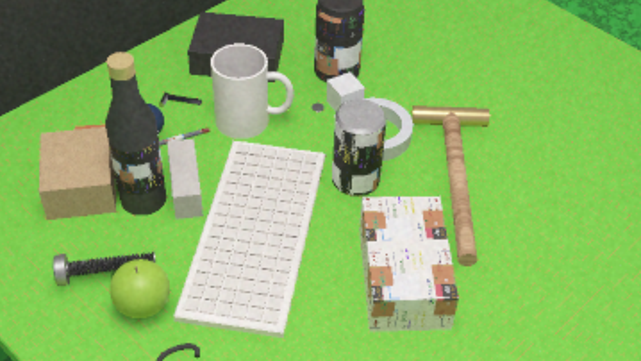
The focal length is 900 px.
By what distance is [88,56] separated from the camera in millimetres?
1558

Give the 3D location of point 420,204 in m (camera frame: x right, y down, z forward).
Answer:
(0.124, 0.030, 1.118)

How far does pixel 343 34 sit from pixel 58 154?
42.7cm

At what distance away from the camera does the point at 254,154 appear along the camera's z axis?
123.6 centimetres

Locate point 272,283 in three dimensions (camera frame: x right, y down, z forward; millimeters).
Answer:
(-58, 124, 1089)

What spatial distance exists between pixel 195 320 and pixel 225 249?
10.6 cm

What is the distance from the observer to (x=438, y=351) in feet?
3.428

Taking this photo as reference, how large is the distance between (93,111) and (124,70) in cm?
30.7

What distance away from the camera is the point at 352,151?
1145 millimetres

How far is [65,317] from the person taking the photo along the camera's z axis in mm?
1064

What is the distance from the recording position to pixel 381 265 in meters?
1.050

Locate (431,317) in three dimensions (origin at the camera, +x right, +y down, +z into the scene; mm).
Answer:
(129, 159, 1045)

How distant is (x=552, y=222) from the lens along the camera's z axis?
46.78 inches

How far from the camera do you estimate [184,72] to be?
4.517 ft

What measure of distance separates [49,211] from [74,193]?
45 millimetres

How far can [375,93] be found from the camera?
1357 millimetres
